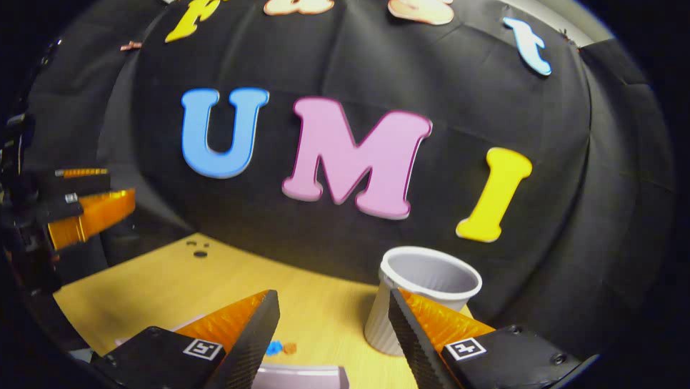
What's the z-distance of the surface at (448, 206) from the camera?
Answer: Roughly 52.0 centimeters from the viewpoint.
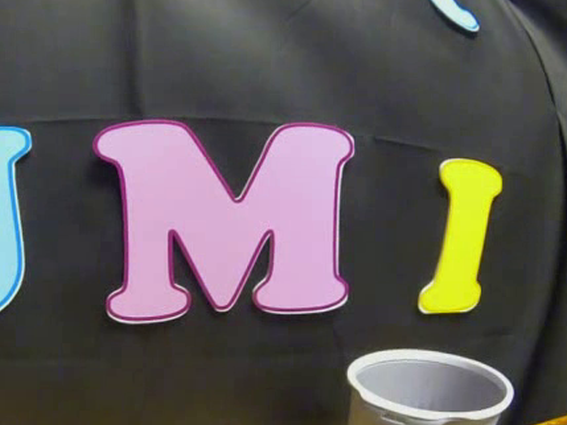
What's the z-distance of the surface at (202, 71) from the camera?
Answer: Roughly 48.4 centimeters from the viewpoint.
